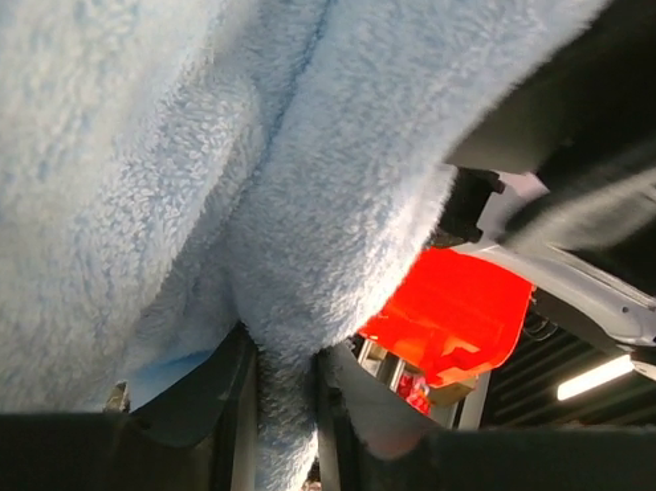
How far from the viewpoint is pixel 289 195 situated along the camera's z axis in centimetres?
11.4

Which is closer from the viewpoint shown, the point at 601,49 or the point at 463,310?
the point at 601,49

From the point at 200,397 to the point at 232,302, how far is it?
5.0 centimetres

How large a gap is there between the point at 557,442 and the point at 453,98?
8.7cm

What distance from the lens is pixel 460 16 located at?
0.102 meters

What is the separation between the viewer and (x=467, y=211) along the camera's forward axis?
0.443 m

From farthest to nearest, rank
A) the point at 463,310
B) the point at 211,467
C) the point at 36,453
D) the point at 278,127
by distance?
1. the point at 463,310
2. the point at 278,127
3. the point at 211,467
4. the point at 36,453

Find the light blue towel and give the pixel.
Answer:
(68, 140)

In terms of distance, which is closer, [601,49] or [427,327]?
[601,49]

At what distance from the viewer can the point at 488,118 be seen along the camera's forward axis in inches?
4.98

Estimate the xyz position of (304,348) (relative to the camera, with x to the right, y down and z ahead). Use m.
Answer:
(-0.006, 0.024, 0.120)

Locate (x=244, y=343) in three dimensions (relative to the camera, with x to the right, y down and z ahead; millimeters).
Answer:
(-19, 22, 115)

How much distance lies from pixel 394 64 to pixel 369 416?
2.70 inches

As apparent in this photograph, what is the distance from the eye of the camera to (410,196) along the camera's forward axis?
0.117 metres

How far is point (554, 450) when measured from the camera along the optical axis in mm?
33

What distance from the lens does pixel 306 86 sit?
112 mm

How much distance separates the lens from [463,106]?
11.0 centimetres

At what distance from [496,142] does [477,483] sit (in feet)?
0.391
